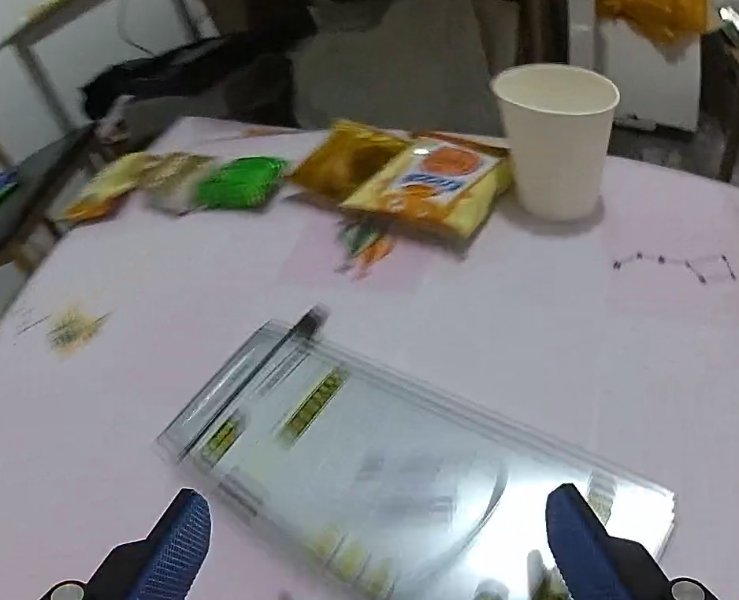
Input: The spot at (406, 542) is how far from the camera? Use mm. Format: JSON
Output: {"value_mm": 162}
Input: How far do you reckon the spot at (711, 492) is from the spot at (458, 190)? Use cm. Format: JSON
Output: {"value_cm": 23.8}
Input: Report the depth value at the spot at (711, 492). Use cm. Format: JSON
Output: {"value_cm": 17.0}
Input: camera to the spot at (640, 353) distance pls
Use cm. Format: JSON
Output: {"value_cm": 22.8}
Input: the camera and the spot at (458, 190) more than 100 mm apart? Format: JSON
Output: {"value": true}
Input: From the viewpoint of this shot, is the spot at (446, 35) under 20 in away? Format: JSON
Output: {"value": false}
